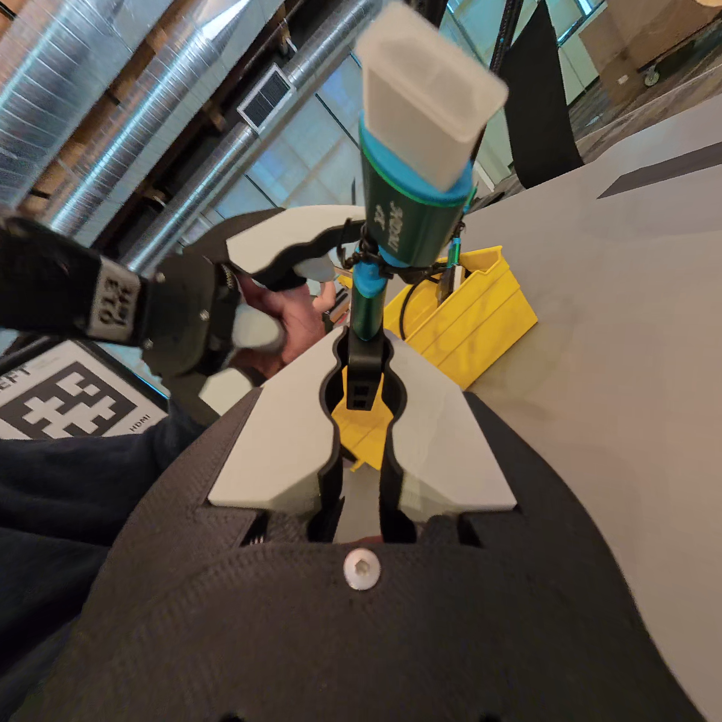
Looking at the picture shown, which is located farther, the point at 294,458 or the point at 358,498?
the point at 358,498

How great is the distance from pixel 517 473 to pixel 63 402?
0.832m

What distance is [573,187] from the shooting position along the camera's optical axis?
0.573 m

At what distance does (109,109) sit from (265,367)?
3.933m

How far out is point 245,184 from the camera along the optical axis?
459.3 cm

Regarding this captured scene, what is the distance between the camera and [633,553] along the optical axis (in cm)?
15.7

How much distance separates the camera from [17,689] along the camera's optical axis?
0.188m

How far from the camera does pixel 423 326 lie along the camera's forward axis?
0.325 meters

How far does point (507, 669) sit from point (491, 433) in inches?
1.89

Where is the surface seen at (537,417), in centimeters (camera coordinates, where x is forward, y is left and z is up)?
(26.2, -15.2, -4.9)

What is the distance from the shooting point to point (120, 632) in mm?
45

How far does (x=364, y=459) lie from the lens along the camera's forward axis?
0.366 m

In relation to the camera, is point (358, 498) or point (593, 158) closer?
point (358, 498)

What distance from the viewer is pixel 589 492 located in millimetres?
192

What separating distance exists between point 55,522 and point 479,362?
18.17 inches

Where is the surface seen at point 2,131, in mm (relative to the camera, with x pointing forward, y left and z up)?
(1841, 2176, 1395)

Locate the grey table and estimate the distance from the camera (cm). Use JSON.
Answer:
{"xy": [625, 312], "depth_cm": 27.3}

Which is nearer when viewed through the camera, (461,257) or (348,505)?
(348,505)
